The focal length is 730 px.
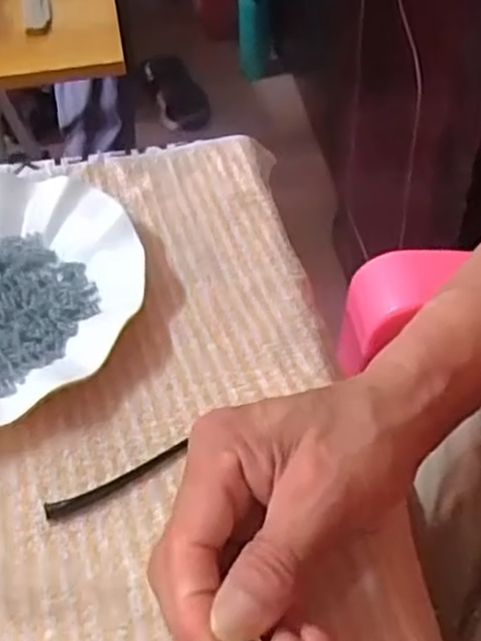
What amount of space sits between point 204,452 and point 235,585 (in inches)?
1.88

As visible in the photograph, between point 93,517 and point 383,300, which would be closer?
point 93,517

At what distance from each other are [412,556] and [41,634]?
0.160 meters

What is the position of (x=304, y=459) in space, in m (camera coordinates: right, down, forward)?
(0.024, 0.049, 0.273)

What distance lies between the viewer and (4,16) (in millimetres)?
678

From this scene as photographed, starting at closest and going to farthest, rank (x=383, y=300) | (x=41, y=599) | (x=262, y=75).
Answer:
(x=41, y=599) → (x=383, y=300) → (x=262, y=75)

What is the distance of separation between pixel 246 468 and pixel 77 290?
186 mm

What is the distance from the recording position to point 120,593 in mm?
332

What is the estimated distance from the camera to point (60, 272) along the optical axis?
0.440m

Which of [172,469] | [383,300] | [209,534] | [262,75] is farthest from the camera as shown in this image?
[262,75]

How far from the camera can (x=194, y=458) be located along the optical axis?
0.289 metres

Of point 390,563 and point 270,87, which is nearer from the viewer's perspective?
point 390,563

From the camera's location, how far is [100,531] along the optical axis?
13.80 inches

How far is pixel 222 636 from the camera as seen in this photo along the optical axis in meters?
0.263

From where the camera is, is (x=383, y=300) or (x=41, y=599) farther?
(x=383, y=300)

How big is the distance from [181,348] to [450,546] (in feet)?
0.565

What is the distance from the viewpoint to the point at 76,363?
38.6cm

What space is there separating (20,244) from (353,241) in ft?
2.190

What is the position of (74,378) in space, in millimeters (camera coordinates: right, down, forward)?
(-82, 27, 374)

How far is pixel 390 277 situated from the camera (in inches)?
17.71

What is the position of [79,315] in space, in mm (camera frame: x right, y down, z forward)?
(-90, -5, 414)

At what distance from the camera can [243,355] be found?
407mm

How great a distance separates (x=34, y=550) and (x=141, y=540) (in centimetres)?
4.7
